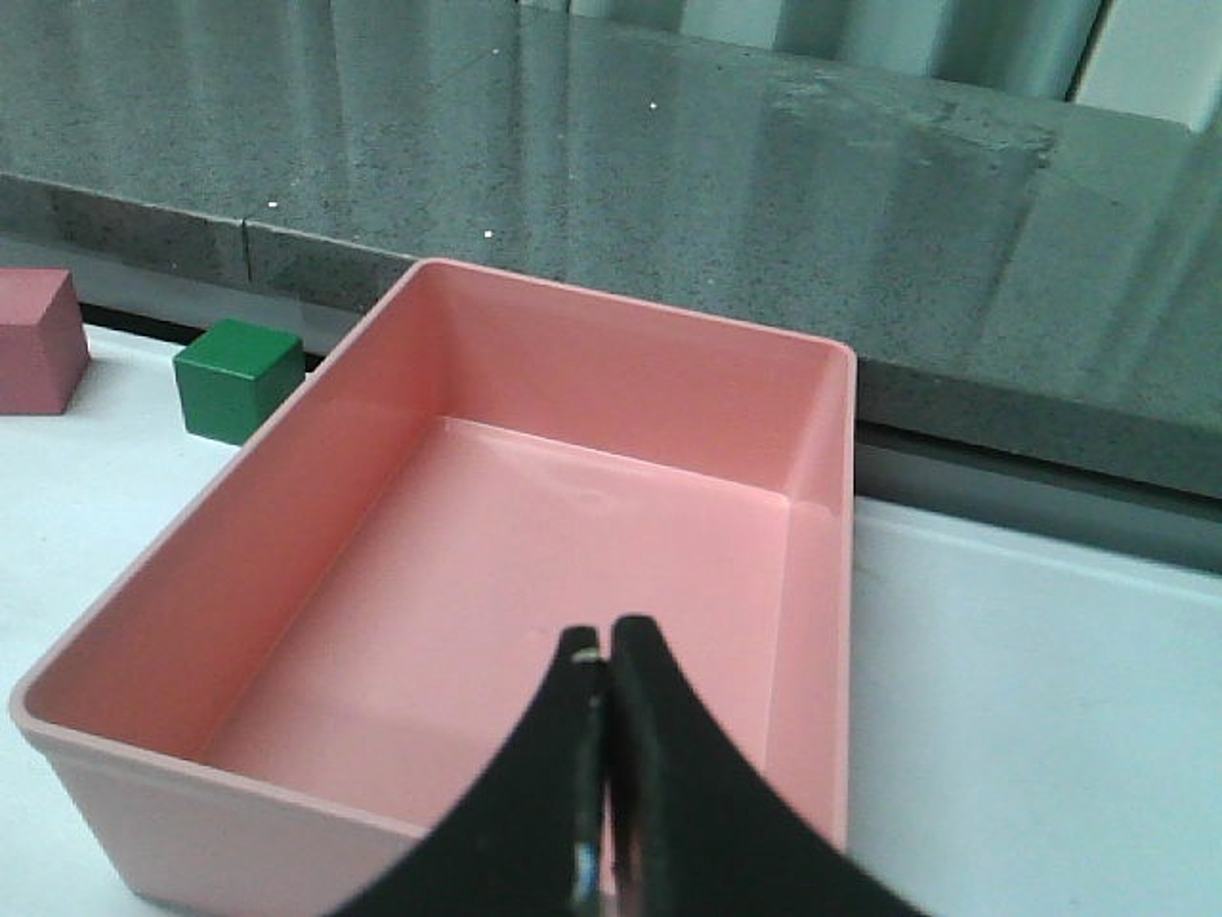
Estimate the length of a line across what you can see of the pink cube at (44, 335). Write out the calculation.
Real size: about 7.8 cm
Edges: (44, 270), (44, 413)
Apparent size = 413 - 270 = 143 px
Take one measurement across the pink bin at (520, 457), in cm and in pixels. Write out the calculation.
Real size: about 25.4 cm
Edges: (117, 583), (849, 597)
Apparent size = sqrt((849 - 117)^2 + (597 - 583)^2) = 732 px
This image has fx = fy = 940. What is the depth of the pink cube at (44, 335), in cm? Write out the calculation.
Distance from the camera = focal length * real size / apparent size = 940 * 7.8 / 143 = 51.3 cm
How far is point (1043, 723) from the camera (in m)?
0.441
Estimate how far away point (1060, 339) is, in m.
0.552
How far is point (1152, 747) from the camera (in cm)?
43.8
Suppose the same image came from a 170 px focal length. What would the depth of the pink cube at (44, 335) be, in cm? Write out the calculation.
Distance from the camera = focal length * real size / apparent size = 170 * 7.8 / 143 = 9.3 cm
